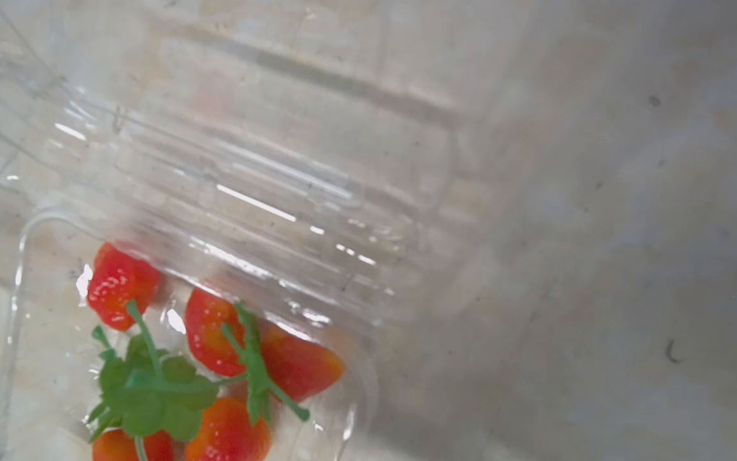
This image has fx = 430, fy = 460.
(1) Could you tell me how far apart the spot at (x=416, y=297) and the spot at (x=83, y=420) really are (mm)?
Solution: The distance is about 124 millimetres.
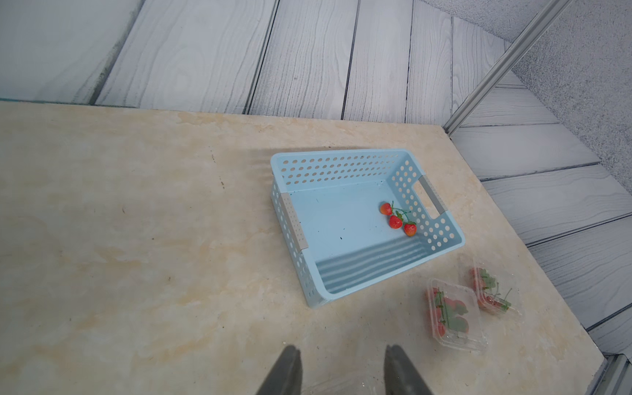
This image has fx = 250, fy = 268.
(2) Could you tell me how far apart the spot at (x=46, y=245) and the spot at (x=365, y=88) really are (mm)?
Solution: The distance is about 584 millimetres.
